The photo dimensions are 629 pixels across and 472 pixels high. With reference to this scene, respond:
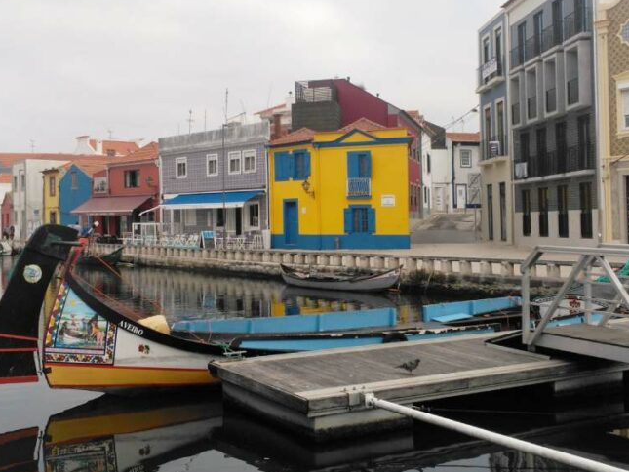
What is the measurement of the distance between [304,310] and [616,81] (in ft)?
49.8

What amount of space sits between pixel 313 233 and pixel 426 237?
31.6ft

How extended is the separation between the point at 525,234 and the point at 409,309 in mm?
13783

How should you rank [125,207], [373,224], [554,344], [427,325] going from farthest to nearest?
[125,207], [373,224], [427,325], [554,344]

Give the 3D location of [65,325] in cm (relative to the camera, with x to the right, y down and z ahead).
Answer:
(-403, 144, 1165)

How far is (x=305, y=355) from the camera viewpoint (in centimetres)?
1241

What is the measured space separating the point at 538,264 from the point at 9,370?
65.4 ft

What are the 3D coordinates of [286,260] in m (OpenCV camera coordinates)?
(-1.44, 1.24, 36.73)

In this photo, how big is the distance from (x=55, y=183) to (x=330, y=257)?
36.9 meters

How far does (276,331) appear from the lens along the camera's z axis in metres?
15.0

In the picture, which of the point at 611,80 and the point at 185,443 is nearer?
the point at 185,443

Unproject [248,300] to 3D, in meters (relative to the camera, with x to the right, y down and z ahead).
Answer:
(-2.70, 2.62, 29.51)

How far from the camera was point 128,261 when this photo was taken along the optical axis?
46.4 meters

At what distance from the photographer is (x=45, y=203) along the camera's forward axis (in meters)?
64.6

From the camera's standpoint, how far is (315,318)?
592 inches

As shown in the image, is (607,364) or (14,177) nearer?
(607,364)

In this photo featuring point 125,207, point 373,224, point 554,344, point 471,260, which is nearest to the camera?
point 554,344

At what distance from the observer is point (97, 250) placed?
5035cm

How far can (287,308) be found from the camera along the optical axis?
2725cm

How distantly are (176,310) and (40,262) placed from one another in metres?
15.9

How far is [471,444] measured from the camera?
10570 millimetres

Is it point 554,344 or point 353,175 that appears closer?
point 554,344

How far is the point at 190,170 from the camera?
47.5 m
